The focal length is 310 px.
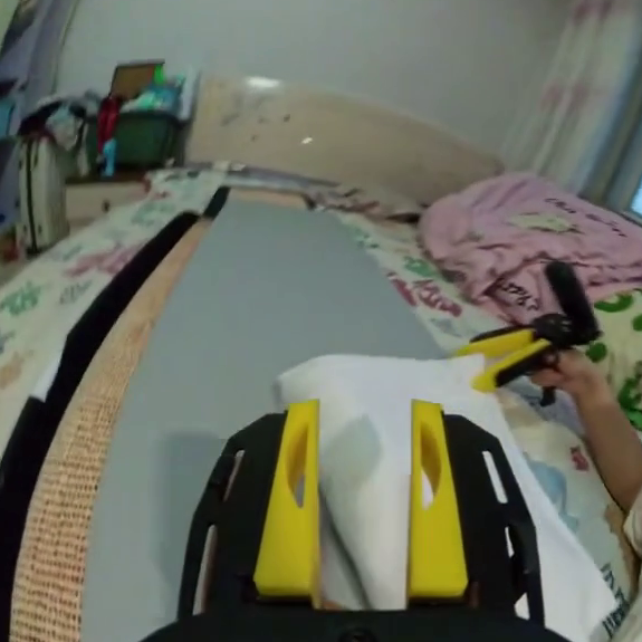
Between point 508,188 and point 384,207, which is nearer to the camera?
point 508,188

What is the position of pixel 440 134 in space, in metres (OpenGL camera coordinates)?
(0.950, 1.672, -2.421)

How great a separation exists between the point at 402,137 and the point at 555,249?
1927 mm

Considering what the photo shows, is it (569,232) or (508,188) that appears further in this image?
(508,188)

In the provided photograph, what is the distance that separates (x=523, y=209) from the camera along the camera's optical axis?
1.325 m

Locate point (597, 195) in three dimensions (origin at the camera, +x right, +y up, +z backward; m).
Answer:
(2.035, 1.125, -1.772)

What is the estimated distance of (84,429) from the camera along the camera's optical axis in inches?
12.61

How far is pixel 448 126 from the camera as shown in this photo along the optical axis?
239.5 centimetres

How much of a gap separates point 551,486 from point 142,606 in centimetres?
60.7

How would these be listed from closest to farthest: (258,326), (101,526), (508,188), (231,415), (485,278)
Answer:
(101,526) < (231,415) < (258,326) < (485,278) < (508,188)

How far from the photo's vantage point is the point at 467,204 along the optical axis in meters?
1.447

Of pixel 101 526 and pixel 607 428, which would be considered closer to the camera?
pixel 101 526

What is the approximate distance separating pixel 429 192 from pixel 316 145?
3.407ft

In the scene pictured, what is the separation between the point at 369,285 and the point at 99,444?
727 millimetres

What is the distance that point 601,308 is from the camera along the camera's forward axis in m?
0.810

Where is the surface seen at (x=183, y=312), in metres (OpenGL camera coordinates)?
(-0.258, 0.025, -0.575)

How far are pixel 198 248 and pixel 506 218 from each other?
1.282 metres

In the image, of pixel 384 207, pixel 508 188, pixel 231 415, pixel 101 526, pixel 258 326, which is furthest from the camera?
pixel 384 207

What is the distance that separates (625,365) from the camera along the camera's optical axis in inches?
25.51

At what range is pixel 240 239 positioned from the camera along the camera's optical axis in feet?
3.272

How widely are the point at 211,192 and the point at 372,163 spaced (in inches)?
55.42

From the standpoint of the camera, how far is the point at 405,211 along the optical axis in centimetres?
199.0

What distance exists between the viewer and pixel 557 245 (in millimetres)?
989
